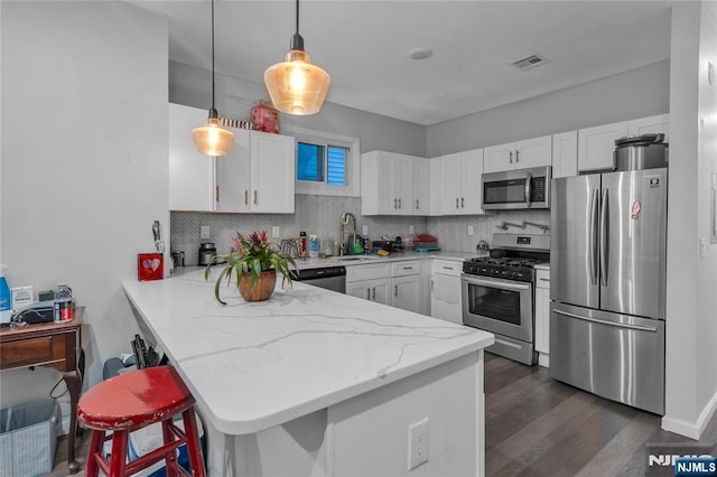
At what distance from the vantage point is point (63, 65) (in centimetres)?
230

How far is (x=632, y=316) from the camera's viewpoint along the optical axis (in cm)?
261

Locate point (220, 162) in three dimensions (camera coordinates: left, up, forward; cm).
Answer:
(117, 64, 311)

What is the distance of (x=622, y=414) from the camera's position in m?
2.57

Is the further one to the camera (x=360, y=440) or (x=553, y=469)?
(x=553, y=469)

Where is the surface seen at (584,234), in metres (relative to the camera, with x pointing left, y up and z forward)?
(-1.75, 0.03, 2.86)

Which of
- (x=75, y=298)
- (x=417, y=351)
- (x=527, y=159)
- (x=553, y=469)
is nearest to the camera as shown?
(x=417, y=351)

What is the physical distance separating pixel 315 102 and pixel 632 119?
3380 millimetres

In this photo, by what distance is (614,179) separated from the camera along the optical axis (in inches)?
106

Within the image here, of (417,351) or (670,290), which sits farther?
(670,290)

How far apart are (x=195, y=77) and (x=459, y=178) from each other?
10.0ft

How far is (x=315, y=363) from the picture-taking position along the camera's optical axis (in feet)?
3.43

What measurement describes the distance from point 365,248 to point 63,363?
3.14m

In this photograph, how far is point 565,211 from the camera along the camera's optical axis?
2994 millimetres

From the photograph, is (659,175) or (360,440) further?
(659,175)

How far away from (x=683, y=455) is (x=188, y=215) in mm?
3921

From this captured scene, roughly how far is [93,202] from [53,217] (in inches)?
9.1

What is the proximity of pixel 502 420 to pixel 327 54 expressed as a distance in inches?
123

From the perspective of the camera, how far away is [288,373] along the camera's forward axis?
0.97 meters

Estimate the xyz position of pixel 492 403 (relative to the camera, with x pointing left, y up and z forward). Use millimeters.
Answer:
(-985, -1216, 2715)

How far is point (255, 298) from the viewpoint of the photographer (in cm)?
181

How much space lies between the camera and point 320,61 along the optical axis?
328 cm

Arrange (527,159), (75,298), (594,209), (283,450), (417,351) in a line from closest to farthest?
(283,450), (417,351), (75,298), (594,209), (527,159)
